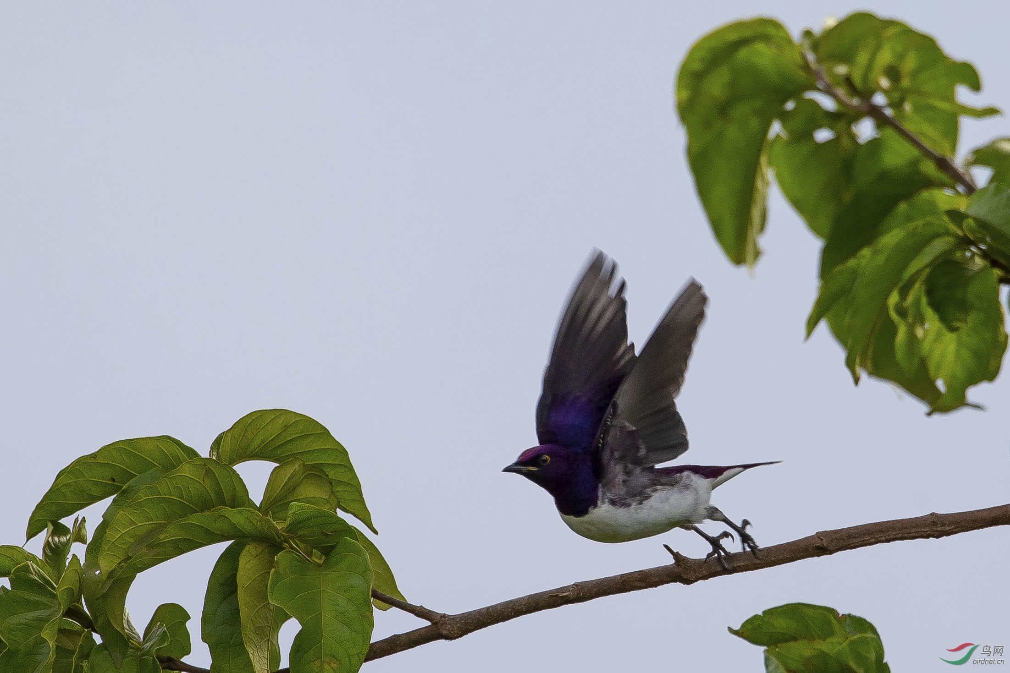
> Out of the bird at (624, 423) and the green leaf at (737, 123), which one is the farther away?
the bird
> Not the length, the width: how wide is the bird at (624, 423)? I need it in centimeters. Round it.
17cm
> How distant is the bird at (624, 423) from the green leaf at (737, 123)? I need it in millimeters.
240mm
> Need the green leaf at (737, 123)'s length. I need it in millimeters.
126mm
